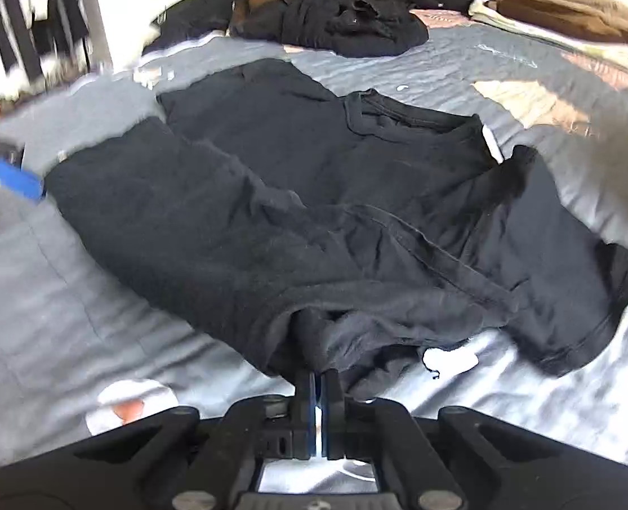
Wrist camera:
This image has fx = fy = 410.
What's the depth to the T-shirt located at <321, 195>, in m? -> 0.450
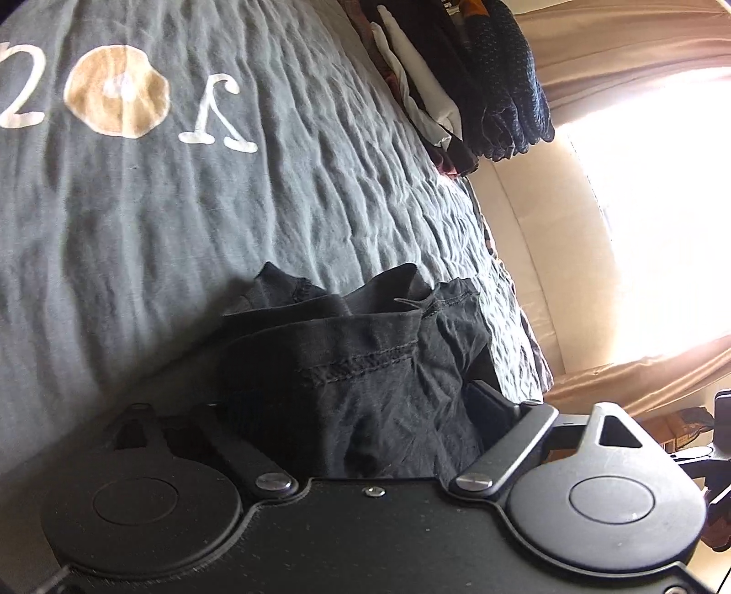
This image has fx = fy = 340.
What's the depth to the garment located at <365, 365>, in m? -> 0.110
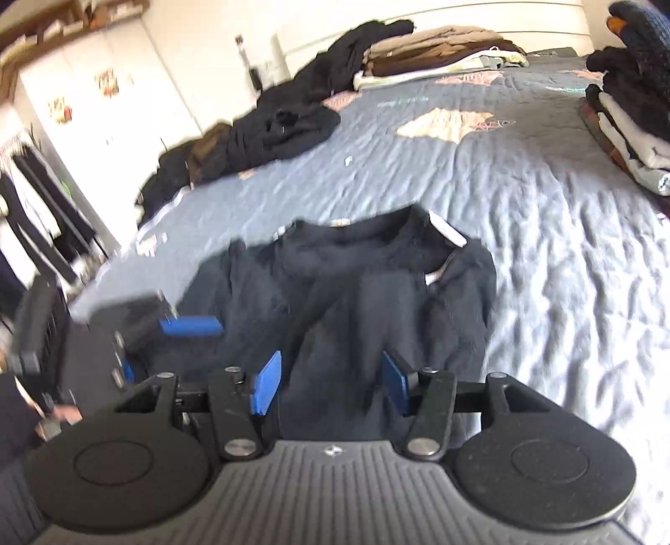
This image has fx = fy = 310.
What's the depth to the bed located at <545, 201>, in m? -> 0.311
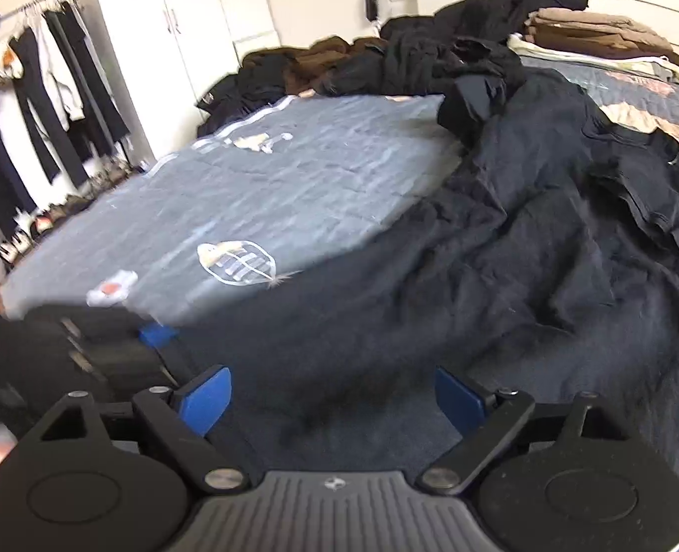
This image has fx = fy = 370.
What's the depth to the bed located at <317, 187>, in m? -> 0.452
